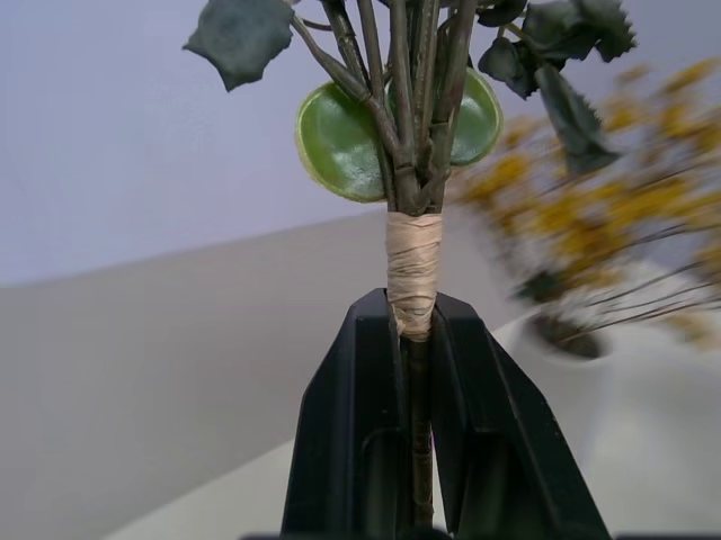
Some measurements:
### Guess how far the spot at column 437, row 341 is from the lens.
82 millimetres

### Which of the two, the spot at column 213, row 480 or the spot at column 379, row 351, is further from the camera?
the spot at column 213, row 480

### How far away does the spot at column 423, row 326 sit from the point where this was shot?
86 millimetres

